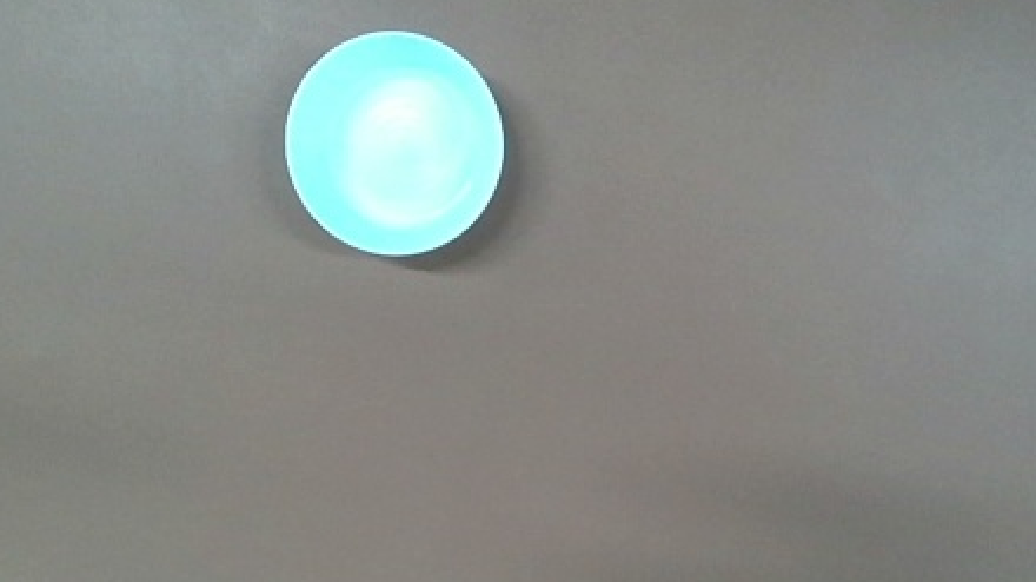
I'd like to know the width of the blue bowl. -> ~12.3 centimeters.
